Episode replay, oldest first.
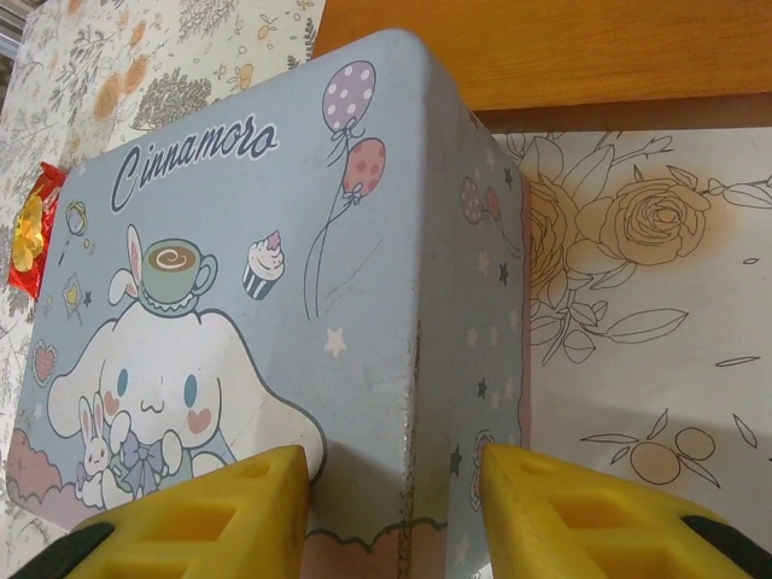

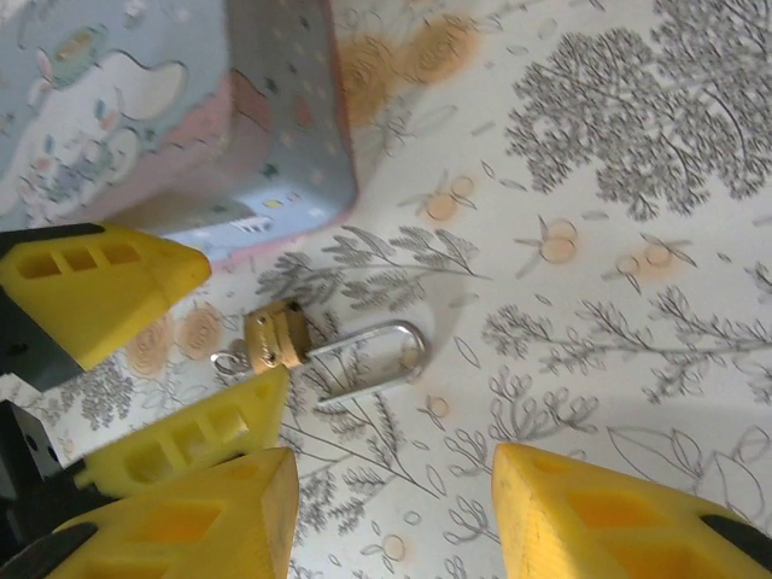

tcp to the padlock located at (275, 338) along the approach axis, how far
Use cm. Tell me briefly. Still 10.2 cm.
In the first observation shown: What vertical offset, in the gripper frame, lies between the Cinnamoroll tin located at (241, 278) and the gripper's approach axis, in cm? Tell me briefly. Approximately 2.7 cm up.
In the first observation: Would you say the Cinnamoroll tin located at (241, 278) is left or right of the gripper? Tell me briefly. Should be left.
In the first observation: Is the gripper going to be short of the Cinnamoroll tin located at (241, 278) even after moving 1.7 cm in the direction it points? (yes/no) yes
